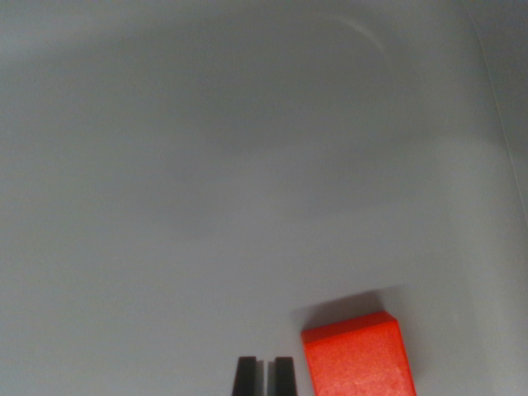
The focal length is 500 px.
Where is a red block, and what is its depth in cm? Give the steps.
Location: (358, 355)
Edges: (310, 375), (406, 351)
Size in pixels = sqrt((406 - 310)^2 + (375 - 351)^2) = 99 px
Real size: about 4.5 cm
Distance from the camera = focal length * real size / size in pixels = 500 * 4.5 / 99 = 22.7 cm
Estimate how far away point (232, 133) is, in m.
0.245
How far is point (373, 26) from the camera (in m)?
0.245
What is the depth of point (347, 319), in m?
0.248
